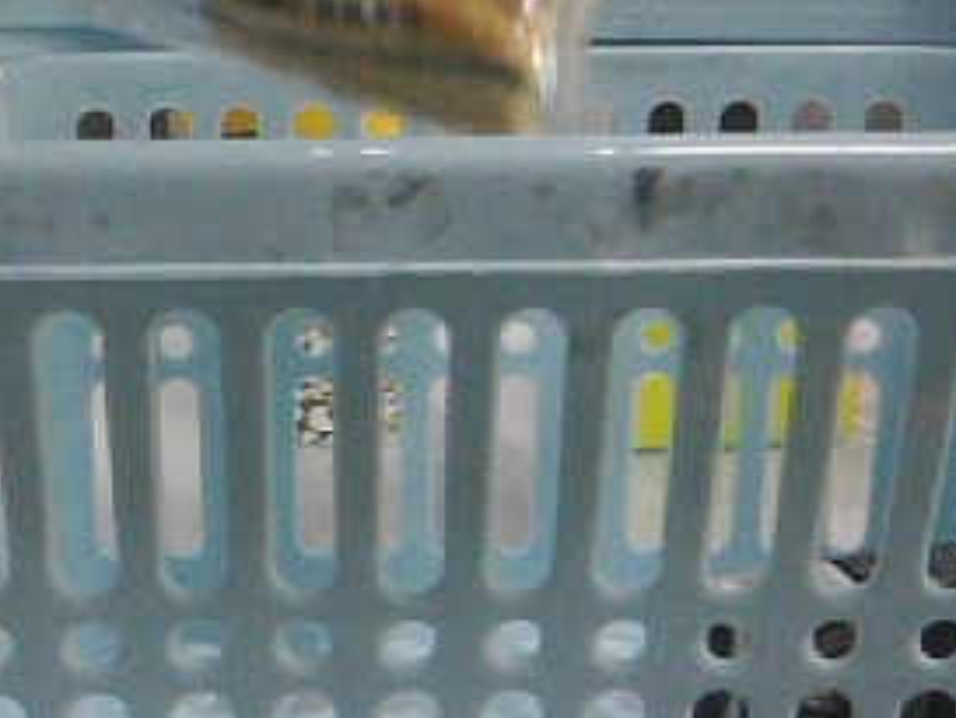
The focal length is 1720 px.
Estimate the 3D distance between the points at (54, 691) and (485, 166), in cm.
12.6
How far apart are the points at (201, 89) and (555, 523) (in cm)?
21.3
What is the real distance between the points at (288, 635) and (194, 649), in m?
0.018
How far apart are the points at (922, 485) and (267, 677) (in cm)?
12.0
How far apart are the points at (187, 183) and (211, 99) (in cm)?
21.6
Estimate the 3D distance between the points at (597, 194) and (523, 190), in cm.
1.1
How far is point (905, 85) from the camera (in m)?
0.458
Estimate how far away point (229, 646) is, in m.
0.311
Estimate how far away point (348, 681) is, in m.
0.314
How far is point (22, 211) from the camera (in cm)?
25.3
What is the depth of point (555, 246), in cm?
25.6
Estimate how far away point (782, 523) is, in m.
0.297
